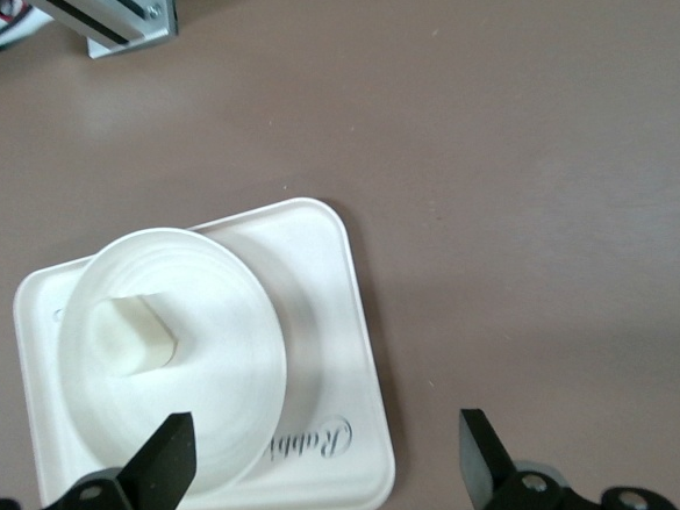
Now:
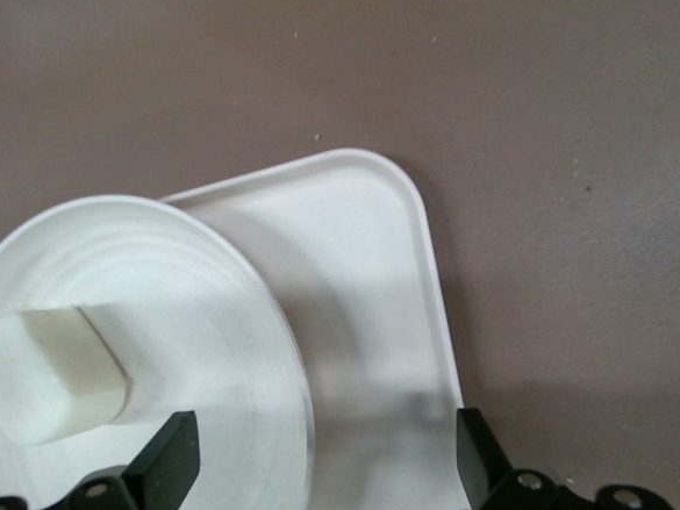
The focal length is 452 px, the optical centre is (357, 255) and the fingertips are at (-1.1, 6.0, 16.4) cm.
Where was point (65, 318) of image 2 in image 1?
[133, 303]
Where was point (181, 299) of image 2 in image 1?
[205, 288]
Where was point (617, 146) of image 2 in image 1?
[454, 194]
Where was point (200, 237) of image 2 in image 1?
[216, 251]
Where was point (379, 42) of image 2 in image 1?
[320, 129]
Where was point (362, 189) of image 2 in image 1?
[312, 220]
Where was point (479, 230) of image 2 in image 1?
[380, 244]
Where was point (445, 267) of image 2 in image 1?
[362, 268]
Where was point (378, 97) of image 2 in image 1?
[320, 163]
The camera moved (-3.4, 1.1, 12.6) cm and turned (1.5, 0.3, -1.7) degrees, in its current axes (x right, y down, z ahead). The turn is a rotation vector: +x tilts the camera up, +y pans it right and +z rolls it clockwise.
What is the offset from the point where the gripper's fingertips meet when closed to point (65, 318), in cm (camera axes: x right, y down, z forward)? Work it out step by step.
Match in image 1: (133, 303)
Lens distortion: small
Without the rotation = (133, 303) rotated by (-1.5, -0.3, 1.7) degrees = (128, 308)
Shift in x = 128 - 65 = 63 px
Pixels from centre = 128 - 357 = -229 px
Depth = (focal length * move right - pixels from centre * move ahead) / shift = (452 * (-3.4) - (-229) * 12.6) / 63 = (-1536.8 - (-2885.4)) / 63 = 1348.6 / 63 = 21.4 cm
Right of the camera ~ -14.0 cm
Down from the camera ~ 3.1 cm
Offset = (right, down, depth) - fingertips = (-14.0, 3.1, 21.4) - (-1.1, 6.0, 16.4) = (-12.9, -2.9, 5.0) cm
Between the fingers? no
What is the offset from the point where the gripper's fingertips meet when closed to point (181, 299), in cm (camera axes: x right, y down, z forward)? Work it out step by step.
Match in image 1: (205, 288)
Lens distortion: small
Without the rotation = (205, 288) rotated by (-1.5, -0.3, 1.7) degrees = (201, 295)
Shift in x = 201 - 181 = 20 px
Pixels from centre = 201 - 357 = -156 px
Depth = (focal length * move right - pixels from centre * move ahead) / shift = (452 * (-3.4) - (-156) * 12.6) / 20 = (-1536.8 - (-1965.6)) / 20 = 428.8 / 20 = 21.4 cm
Right of the camera = (x - centre x) * depth / focal length = (181 - 357) * 21.4 / 452 = -8.3 cm
Down from the camera = (y - centre y) * depth / focal length = (299 - 255) * 21.4 / 452 = 2.1 cm
Offset = (right, down, depth) - fingertips = (-8.3, 2.1, 21.4) - (-1.1, 6.0, 16.4) = (-7.2, -3.9, 5.0) cm
Between the fingers? no
